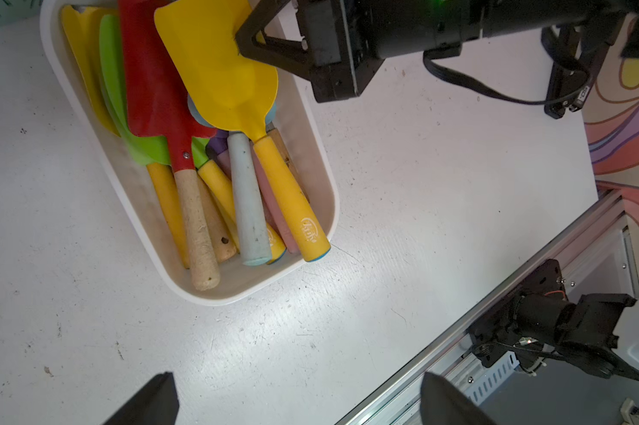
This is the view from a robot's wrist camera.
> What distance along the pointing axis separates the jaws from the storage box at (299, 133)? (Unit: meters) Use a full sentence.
The remaining forward travel before the fingers are even with the storage box at (299, 133) is 0.219 meters.
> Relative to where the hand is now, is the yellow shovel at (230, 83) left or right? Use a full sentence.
To line up with the yellow shovel at (230, 83), the gripper must shift left.
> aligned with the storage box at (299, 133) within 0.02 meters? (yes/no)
No.
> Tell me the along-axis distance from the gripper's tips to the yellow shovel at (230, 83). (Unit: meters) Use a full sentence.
The along-axis distance from the fingertips to the yellow shovel at (230, 83) works out to 0.179 meters.
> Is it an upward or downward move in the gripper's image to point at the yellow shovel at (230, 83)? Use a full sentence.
In my own camera frame, to point at the yellow shovel at (230, 83) I have to go up.
